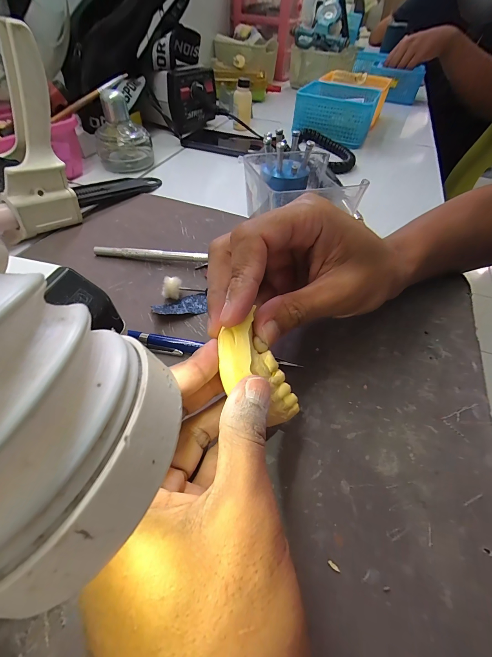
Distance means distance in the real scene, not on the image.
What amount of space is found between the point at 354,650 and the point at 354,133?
0.597 metres

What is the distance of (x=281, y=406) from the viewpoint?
5.59 inches

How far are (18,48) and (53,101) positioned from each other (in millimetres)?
146

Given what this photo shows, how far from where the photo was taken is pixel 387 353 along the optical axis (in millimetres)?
208

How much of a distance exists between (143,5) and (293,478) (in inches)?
26.05

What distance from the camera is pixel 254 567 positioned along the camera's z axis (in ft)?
0.253

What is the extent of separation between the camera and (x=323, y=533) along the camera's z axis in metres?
0.136

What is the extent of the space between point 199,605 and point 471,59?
112.1 centimetres

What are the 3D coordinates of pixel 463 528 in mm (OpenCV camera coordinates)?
(109, 100, 140)

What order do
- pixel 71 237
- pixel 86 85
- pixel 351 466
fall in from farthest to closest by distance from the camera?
pixel 86 85, pixel 71 237, pixel 351 466

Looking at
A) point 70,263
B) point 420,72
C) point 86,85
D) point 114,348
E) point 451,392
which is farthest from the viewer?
point 420,72

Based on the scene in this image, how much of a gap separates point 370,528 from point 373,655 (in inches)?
1.68

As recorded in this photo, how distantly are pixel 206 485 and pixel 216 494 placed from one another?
0.044 m

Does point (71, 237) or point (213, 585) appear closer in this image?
point (213, 585)

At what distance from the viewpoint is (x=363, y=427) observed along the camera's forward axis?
0.563ft

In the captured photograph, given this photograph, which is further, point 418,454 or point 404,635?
point 418,454

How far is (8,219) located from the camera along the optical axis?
0.840 ft

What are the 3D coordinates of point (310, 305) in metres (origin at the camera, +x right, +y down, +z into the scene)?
(0.034, -0.012, 0.148)

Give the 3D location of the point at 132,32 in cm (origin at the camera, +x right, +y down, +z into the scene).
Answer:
(-17.7, -46.1, 43.5)

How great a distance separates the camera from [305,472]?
0.505 feet

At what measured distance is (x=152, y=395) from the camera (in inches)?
2.51

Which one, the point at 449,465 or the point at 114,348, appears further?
the point at 449,465

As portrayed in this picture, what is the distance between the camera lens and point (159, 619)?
6.8 cm
